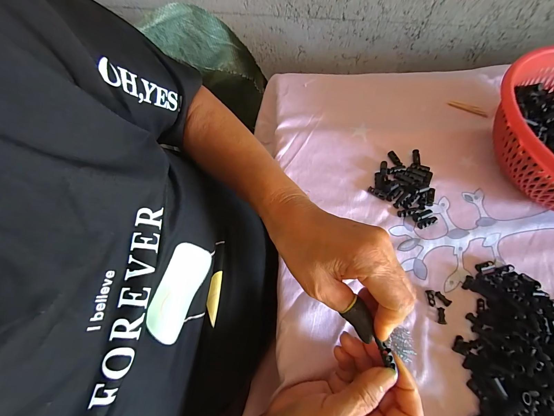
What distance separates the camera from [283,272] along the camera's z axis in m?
0.306

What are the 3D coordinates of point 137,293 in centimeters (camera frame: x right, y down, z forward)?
(-9.7, 5.9, 18.7)

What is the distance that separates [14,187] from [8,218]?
0.65 inches

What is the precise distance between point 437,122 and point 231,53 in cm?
40.5

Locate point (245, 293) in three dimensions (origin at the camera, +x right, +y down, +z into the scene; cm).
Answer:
(-3.3, 8.9, 27.8)

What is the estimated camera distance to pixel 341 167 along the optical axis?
0.373 meters

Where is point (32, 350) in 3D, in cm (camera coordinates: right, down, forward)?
(-12.9, 7.6, 14.3)

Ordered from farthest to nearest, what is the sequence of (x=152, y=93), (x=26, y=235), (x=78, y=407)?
1. (x=152, y=93)
2. (x=78, y=407)
3. (x=26, y=235)

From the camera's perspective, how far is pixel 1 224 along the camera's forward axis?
13.3 cm

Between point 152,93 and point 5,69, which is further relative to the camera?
point 152,93

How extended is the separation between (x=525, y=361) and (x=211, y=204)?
1.109ft

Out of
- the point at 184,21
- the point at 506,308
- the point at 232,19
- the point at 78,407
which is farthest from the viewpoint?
the point at 232,19

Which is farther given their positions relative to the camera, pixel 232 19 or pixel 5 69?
pixel 232 19

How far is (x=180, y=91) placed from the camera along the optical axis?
285mm

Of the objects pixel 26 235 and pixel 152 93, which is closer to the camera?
pixel 26 235

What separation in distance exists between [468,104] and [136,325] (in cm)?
52.7

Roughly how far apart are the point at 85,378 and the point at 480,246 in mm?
404

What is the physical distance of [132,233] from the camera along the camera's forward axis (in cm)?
19.2

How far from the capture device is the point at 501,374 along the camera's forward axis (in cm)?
25.3

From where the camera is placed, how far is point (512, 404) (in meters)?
0.239

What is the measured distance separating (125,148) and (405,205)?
31.5 centimetres

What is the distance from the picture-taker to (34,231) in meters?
0.142

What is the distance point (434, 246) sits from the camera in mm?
326
